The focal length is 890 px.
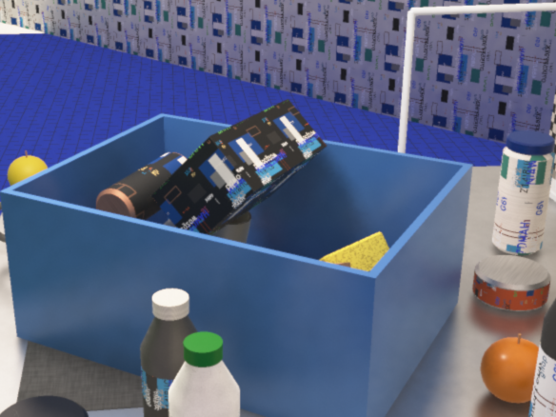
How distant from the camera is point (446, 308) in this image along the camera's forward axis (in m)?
1.00

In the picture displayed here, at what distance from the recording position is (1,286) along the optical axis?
1063 millimetres

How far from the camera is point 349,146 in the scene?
1.03 m

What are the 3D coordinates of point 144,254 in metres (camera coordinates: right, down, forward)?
(-0.125, 0.043, 0.832)

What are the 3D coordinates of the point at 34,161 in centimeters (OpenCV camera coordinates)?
(-36.0, -7.0, 130.9)

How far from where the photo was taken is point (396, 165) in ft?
3.31

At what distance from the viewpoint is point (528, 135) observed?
1134 mm

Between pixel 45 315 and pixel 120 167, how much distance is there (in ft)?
0.72

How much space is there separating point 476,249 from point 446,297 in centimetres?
21.4

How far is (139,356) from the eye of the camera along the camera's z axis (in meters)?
0.88

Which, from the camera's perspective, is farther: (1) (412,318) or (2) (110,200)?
(2) (110,200)

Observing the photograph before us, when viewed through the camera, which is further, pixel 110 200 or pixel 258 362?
pixel 110 200

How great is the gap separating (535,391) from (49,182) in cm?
52.8

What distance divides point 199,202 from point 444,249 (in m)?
0.26

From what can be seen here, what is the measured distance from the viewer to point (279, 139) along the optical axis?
94.8cm

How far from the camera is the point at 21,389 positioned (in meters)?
0.86
